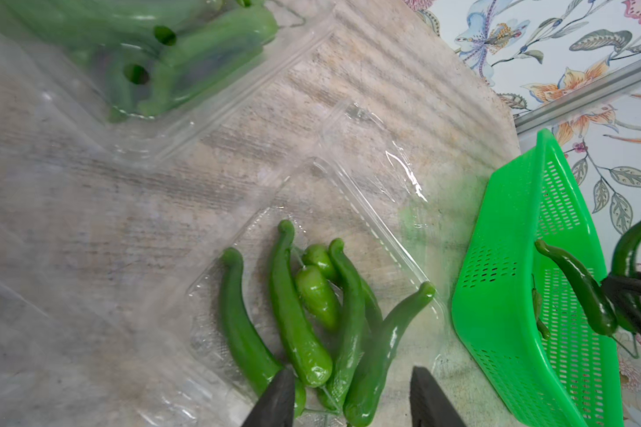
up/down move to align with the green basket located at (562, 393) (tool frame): Down 14 cm.
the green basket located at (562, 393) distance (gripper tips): 24 cm.
